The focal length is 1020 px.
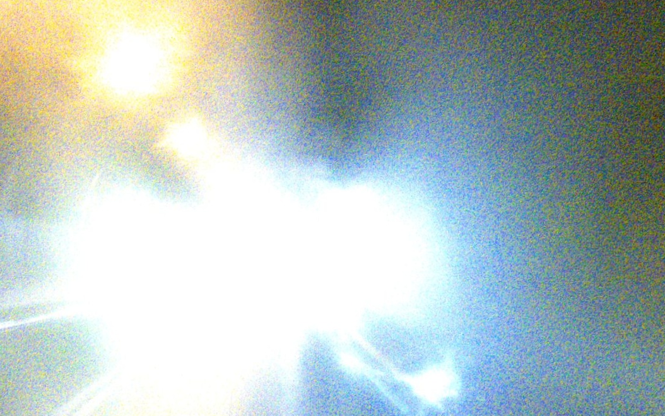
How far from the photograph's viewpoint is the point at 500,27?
13.0 metres

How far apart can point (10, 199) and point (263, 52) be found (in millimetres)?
12127

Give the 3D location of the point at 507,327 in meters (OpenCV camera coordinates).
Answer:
(2.30, 1.50, 13.55)

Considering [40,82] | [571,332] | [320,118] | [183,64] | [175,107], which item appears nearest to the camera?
[571,332]

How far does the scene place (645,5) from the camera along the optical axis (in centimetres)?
882

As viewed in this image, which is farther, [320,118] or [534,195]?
[320,118]

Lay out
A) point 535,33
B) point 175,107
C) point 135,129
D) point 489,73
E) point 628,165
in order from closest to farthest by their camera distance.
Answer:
point 628,165 → point 535,33 → point 489,73 → point 175,107 → point 135,129

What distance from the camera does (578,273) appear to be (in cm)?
1101

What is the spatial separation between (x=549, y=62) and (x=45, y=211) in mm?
22679

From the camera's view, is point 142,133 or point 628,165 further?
point 142,133

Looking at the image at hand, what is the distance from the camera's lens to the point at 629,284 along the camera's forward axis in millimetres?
9597

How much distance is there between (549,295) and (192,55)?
925 centimetres

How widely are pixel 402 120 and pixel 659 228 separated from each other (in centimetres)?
1285

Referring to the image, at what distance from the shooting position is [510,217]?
47.1 feet

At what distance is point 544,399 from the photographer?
10.5m

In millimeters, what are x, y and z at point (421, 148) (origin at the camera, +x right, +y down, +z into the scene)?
(1761, -1137, 20548)

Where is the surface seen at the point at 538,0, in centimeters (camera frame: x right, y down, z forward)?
(222, -214, 1137)

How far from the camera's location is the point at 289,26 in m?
16.3

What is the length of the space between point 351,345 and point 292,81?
18.3 ft

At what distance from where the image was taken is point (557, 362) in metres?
11.4

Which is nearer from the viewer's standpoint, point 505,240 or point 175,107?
point 505,240

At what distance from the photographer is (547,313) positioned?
471 inches

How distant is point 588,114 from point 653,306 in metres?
2.58
